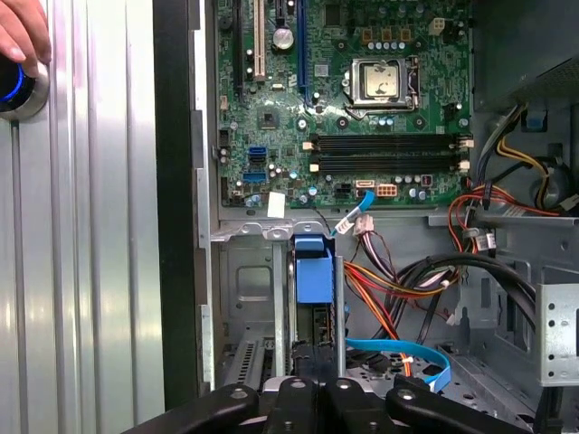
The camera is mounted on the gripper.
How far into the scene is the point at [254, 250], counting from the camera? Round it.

14 inches

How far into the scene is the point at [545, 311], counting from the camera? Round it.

8 inches

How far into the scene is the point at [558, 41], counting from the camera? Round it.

10 inches

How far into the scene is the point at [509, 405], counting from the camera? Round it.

10 inches

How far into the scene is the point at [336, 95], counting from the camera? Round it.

14 inches

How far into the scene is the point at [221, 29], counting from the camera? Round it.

13 inches

